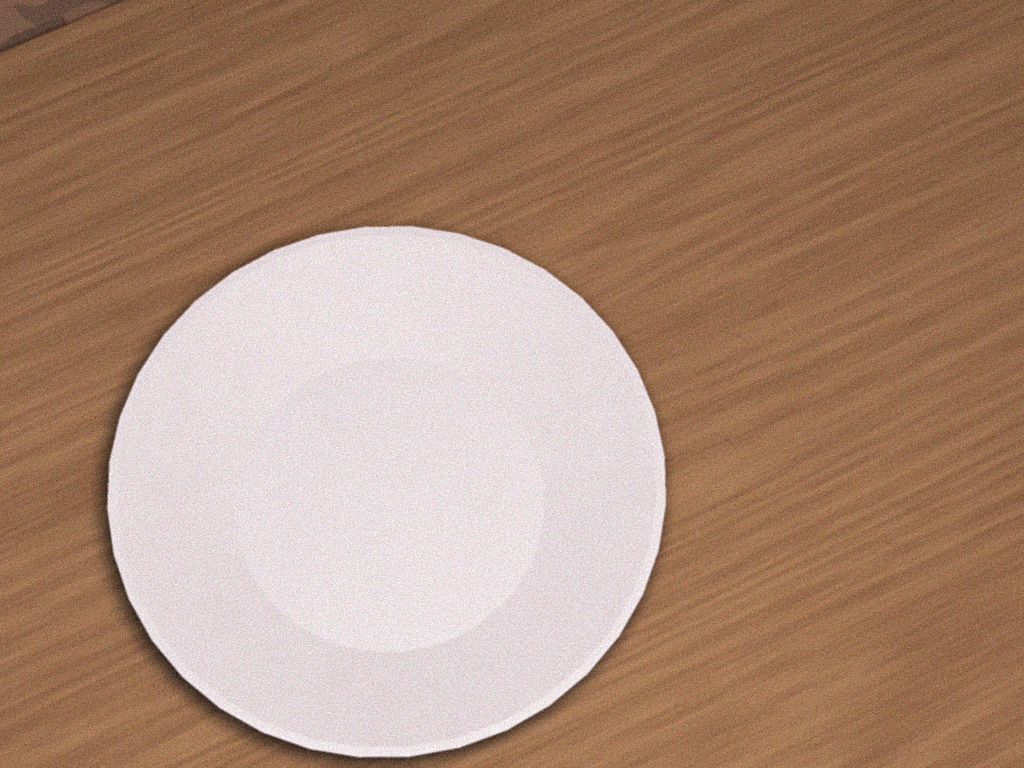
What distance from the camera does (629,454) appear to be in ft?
2.94

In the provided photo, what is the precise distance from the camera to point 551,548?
0.90m

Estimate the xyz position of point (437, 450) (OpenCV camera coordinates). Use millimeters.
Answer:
(-24, 22, 913)

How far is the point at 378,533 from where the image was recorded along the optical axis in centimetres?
90.3

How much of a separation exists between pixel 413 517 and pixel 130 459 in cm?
9.2

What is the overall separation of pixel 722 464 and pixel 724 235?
81 mm

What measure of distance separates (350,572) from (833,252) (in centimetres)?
19.5

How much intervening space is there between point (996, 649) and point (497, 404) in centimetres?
17.9

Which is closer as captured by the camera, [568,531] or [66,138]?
[568,531]

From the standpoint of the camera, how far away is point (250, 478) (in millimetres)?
910

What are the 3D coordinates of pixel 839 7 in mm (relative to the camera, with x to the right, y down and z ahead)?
(113, -130, 972)

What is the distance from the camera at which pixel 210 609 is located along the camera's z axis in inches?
34.88

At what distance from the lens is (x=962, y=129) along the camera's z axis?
3.136 feet

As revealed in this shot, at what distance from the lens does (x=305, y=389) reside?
36.24 inches

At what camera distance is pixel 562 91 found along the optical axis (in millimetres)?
962

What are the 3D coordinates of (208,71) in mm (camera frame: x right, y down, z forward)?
(-104, -107, 965)

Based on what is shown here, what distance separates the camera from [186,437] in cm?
90.5

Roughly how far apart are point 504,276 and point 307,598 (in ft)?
0.40

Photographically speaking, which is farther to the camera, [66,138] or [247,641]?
[66,138]

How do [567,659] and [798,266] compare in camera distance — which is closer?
[567,659]

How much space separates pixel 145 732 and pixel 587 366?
183 mm
